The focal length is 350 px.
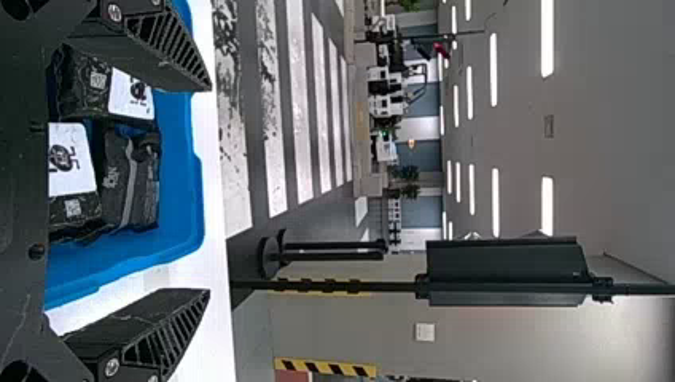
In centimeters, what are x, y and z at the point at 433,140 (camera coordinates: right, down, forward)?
(296.7, -151.7, 1066.3)

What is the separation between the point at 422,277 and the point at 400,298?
83.8 cm

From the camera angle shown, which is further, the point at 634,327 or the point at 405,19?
the point at 405,19

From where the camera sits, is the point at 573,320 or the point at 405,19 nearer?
the point at 573,320

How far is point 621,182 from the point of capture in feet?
8.836

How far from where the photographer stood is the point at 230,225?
7.062 ft

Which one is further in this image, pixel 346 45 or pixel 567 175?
pixel 346 45

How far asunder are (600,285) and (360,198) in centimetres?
613.0

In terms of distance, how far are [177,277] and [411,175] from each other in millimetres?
10675

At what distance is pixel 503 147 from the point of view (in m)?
5.669

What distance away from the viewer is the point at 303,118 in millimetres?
3723

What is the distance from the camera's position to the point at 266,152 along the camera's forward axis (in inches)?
107.90

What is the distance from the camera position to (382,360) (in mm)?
2518

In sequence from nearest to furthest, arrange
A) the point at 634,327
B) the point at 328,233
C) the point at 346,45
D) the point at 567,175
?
the point at 634,327 → the point at 567,175 → the point at 328,233 → the point at 346,45

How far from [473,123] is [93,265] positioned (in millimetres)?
8235

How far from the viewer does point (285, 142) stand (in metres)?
3.183

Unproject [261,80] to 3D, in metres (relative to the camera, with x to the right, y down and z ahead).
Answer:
(-0.595, -0.857, 2.688)

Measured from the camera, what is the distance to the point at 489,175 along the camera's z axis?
650.1 centimetres

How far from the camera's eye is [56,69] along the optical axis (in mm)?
306

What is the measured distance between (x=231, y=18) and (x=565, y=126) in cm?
339.7

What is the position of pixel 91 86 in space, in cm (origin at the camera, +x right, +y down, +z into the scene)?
(-23.1, -9.7, 32.0)

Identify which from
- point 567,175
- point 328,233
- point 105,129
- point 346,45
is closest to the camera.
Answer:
point 105,129

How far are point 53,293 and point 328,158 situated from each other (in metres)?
4.610
